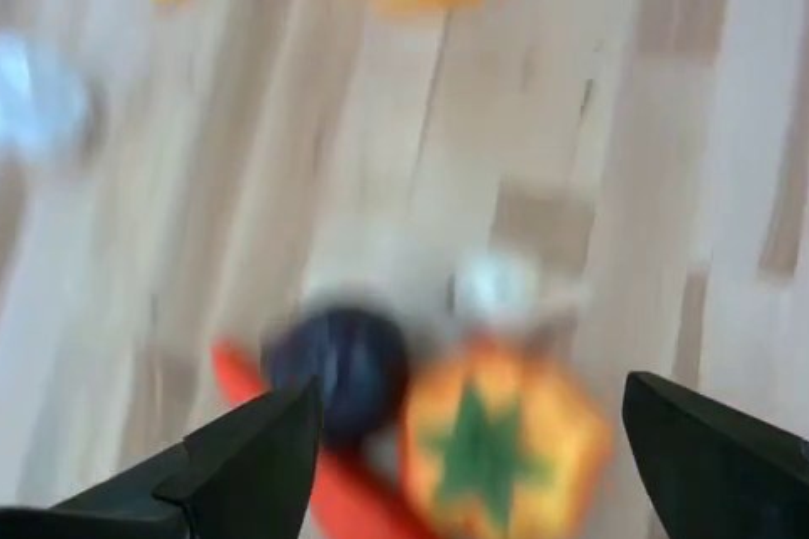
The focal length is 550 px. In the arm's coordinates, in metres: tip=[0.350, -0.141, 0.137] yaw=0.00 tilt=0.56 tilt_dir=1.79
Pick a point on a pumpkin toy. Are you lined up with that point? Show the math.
Pumpkin toy: at (501, 450)
Going straight down, the gripper lands at: (486, 405)
Offset right in the picture ≈ 0.005 m
Offset up in the picture ≈ -0.015 m
Picture right, in the arm's axes = (cos(yaw), sin(yaw)) = (cos(0.00), sin(0.00)) = (1.000, 0.000)
Picture up, in the arm's axes = (-sin(yaw), cos(yaw)) = (0.000, 1.000)
Move = offset right * picture right + offset up * picture up = 0.005 * (1.000, 0.000) + (-0.015) * (0.000, 1.000) = (0.005, -0.015) m
New position = tip + move = (0.350, -0.141) + (0.005, -0.015) = (0.355, -0.156) m
Length of the move = sqrt(0.005^2 + (-0.015)^2) = 0.016 m
Lined up (within 0.02 m)? 0.016 < 0.02, so yes
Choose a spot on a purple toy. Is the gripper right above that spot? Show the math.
Purple toy: at (338, 363)
Going straight down, the gripper lands at: (486, 405)
Offset right in the picture ≈ -0.054 m
Offset up in the picture ≈ 0.016 m
Picture right, in the arm's axes = (cos(yaw), sin(yaw)) = (cos(0.00), sin(0.00)) = (1.000, 0.000)
Picture up, in the arm's axes = (-sin(yaw), cos(yaw)) = (0.000, 1.000)
Move = offset right * picture right + offset up * picture up = -0.054 * (1.000, 0.000) + 0.016 * (0.000, 1.000) = (-0.054, 0.016) m
New position = tip + move = (0.350, -0.141) + (-0.054, 0.016) = (0.296, -0.125) m
Length of the move = sqrt((-0.054)^2 + 0.016^2) = 0.056 m
Lined up (within 0.02 m)? 0.056 >= 0.02, so no
